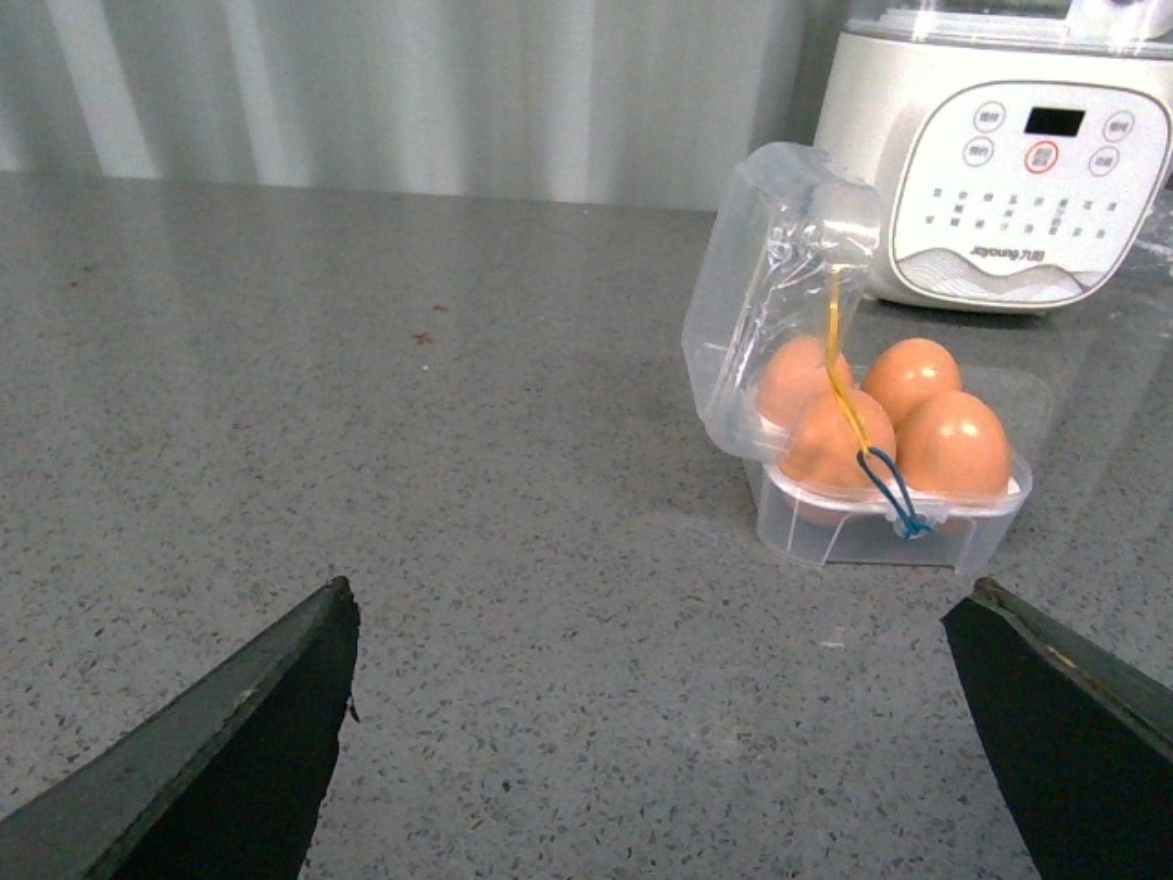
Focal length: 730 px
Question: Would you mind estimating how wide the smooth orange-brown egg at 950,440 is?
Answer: 3.7 cm.

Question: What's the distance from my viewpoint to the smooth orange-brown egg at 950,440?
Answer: 25.2 cm.

